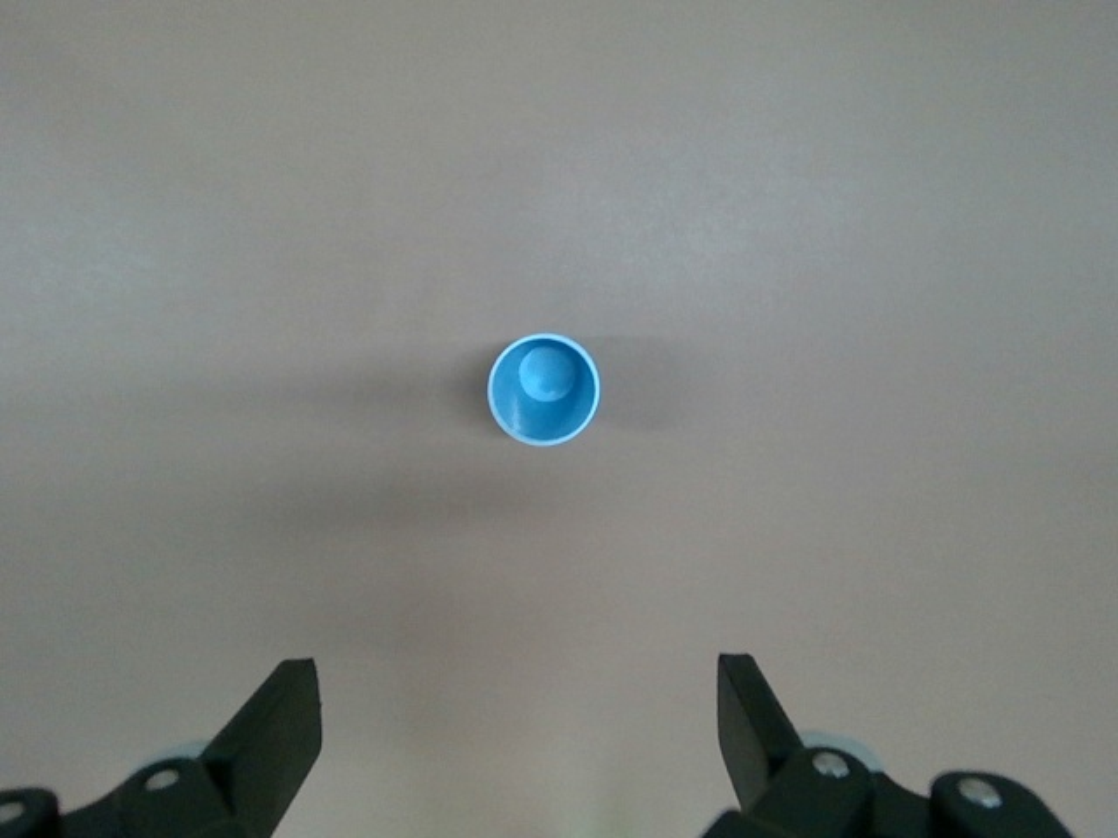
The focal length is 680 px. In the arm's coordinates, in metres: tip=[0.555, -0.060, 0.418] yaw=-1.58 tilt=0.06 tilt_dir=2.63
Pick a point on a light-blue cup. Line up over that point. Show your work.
Light-blue cup: at (545, 388)
Where the gripper would land: (560, 412)
Error right in the image ≈ -0.013 m
Error up in the image ≈ 0.016 m
Image right, in the arm's axes = (cos(yaw), sin(yaw)) = (cos(-1.58), sin(-1.58)) = (-0.009, -1.000)
Image up, in the arm's axes = (-sin(yaw), cos(yaw)) = (1.000, -0.009)
Move = error right × image right + error up × image up = -0.013 × (-0.009, -1.000) + 0.016 × (1.000, -0.009) = (0.016, 0.013) m
Goal = tip + move = (0.555, -0.060) + (0.016, 0.013) = (0.571, -0.047) m
Length of the move = √(0.016² + 0.013²) = 0.021 m
Lined up before moving (within 0.02 m)? 0.021 ≥ 0.02, so no
